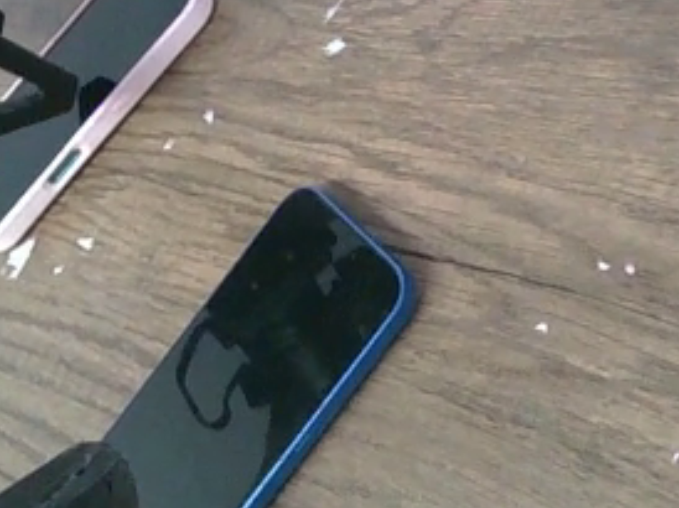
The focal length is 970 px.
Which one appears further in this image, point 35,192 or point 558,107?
point 35,192

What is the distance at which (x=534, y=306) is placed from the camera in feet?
0.915

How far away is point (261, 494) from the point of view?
30.6 cm

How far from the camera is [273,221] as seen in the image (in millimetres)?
342

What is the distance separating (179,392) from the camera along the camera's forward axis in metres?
0.342

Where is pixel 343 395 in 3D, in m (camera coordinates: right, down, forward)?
(0.002, 0.042, 0.302)

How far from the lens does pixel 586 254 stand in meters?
0.274

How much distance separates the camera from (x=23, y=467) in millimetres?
391

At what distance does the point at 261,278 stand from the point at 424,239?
0.060 metres

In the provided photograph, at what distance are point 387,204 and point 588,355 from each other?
0.093m

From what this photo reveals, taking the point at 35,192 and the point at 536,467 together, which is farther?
the point at 35,192

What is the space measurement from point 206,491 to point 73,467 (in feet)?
0.774

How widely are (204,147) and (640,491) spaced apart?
0.225 metres

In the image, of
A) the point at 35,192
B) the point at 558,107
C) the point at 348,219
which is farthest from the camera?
the point at 35,192

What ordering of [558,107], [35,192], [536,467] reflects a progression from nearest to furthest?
[536,467] < [558,107] < [35,192]

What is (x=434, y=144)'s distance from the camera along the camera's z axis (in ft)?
1.060

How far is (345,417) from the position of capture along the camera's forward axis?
30.7cm

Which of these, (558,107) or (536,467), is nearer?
(536,467)

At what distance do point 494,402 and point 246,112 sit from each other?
0.169 meters

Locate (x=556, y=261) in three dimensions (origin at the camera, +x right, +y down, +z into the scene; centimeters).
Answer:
(6.4, 0.2, 27.9)

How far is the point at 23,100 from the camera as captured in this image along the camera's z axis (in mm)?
372

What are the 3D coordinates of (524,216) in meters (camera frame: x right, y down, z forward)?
(0.057, -0.011, 0.291)

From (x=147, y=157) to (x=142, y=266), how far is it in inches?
2.02
